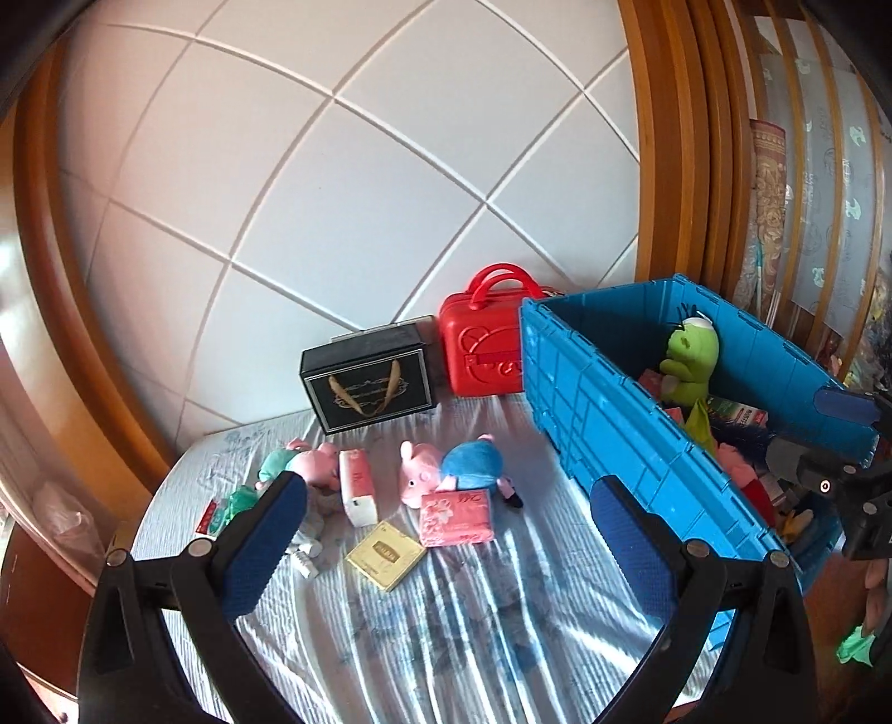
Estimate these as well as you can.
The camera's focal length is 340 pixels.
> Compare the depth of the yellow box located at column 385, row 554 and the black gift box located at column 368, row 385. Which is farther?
The black gift box.
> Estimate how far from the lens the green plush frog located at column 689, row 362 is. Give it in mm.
507 mm.
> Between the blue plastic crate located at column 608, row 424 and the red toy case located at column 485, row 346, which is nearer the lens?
The blue plastic crate.
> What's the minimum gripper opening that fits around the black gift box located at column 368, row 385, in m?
0.275 m.
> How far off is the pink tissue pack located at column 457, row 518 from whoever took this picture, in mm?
507 mm.
